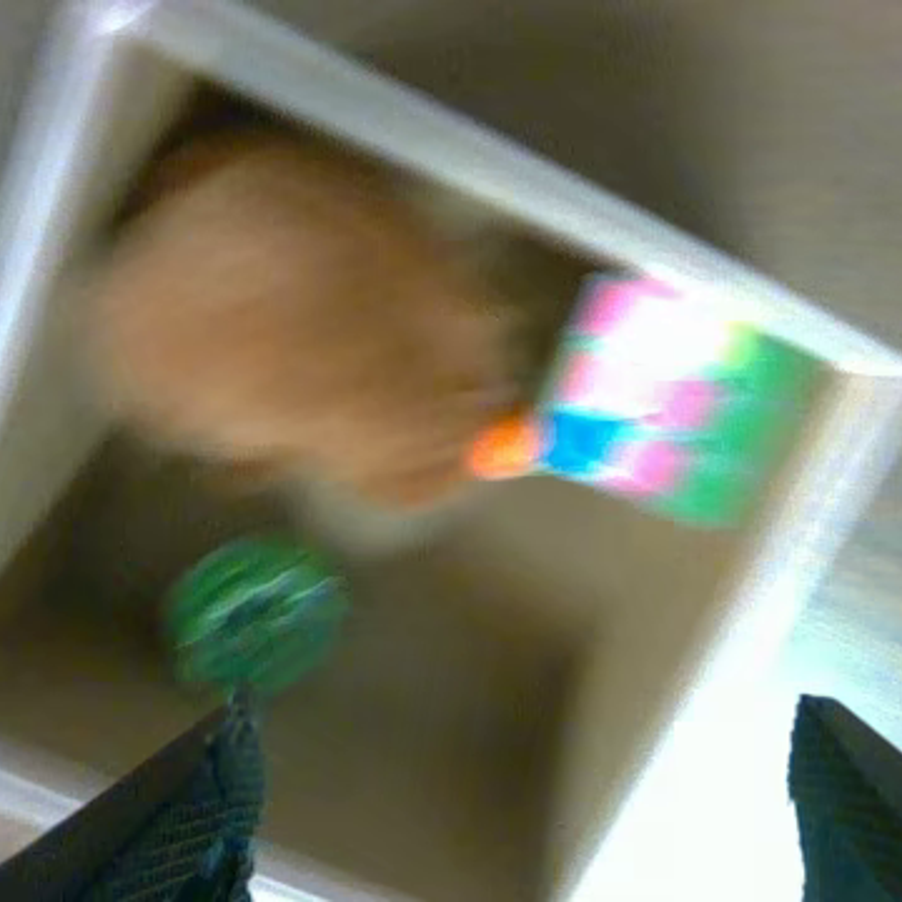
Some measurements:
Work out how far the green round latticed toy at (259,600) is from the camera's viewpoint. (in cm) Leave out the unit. 27.1
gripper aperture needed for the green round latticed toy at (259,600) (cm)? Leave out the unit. 5.8
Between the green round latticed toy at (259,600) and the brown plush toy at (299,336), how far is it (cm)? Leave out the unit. 11.5
